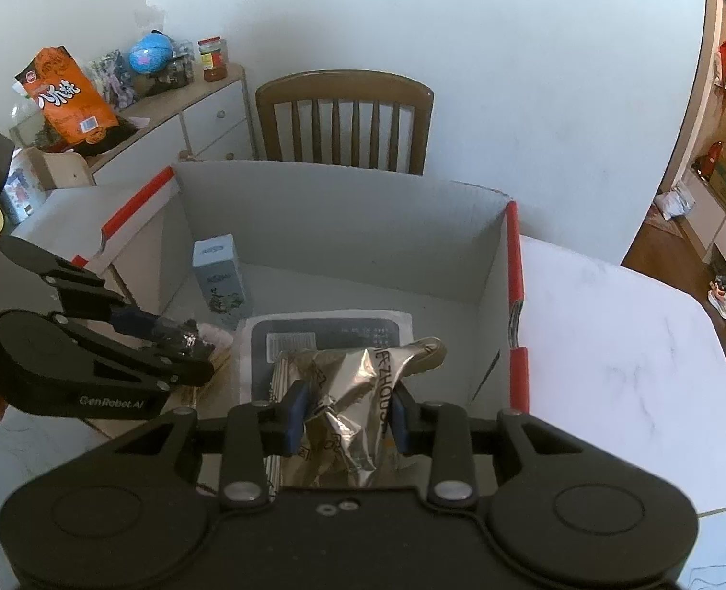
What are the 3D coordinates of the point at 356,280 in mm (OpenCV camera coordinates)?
(-5, -13, 312)

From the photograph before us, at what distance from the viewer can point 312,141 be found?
3.032ft

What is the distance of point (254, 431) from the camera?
3.06 inches

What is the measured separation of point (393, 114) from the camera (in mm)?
844

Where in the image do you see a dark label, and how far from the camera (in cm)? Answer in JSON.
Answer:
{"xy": [328, 335], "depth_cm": 20.6}

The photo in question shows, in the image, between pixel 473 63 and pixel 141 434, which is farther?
pixel 473 63

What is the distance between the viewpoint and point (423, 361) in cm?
14.7

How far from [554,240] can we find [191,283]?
1.091 m

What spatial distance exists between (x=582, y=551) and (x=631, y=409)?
0.274 meters

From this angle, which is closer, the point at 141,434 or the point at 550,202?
the point at 141,434

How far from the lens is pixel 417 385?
24.8 centimetres

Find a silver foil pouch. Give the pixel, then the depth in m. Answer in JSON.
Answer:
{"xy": [357, 399], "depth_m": 0.131}

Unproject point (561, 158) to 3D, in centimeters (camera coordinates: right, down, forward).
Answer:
(56.4, -38.7, 84.4)

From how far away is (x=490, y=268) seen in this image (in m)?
0.259

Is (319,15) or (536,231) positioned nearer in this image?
(319,15)

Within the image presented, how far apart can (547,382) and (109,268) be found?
34.4cm

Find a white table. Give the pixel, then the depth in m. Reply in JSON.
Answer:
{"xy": [611, 337], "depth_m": 0.273}

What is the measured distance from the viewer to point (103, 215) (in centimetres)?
41.0

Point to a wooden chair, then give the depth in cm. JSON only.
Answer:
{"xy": [346, 87], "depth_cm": 79.1}

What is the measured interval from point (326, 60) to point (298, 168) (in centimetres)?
78.5

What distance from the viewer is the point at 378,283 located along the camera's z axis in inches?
12.15
